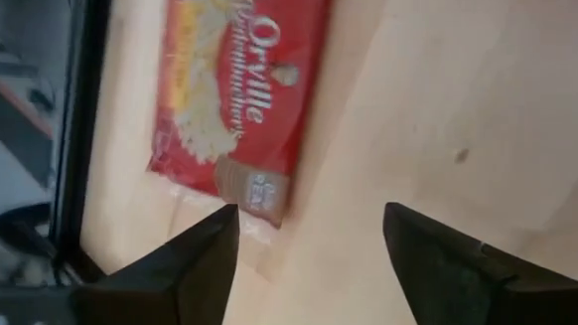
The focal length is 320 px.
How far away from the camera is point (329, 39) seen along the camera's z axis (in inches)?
6.04

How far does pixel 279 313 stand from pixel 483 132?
0.146 meters

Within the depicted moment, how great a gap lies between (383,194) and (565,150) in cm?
6.8

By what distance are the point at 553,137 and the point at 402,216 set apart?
69 mm

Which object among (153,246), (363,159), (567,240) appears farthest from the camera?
(153,246)

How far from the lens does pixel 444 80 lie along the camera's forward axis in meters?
0.130

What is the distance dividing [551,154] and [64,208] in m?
0.352

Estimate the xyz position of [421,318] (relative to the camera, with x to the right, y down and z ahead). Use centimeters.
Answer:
(3.6, 4.2, 8.5)

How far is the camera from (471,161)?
12.8 centimetres

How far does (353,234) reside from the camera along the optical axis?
16.0 cm

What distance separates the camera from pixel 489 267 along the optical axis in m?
0.062

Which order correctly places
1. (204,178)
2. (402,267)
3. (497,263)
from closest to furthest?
(497,263) → (402,267) → (204,178)

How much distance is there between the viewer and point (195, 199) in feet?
0.710

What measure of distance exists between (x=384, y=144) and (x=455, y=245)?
0.079 m

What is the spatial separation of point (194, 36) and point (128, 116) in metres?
0.104

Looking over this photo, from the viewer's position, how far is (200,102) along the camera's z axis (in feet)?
0.609

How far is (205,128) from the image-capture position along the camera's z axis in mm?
187

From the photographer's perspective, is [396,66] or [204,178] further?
[204,178]

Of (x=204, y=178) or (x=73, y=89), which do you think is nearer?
(x=204, y=178)

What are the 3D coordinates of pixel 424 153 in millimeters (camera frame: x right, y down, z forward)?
(58, -4, 137)

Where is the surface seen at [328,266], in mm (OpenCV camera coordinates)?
(21, 55, 169)

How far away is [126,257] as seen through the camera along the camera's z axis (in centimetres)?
27.3

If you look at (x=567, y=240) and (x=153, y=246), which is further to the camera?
(x=153, y=246)
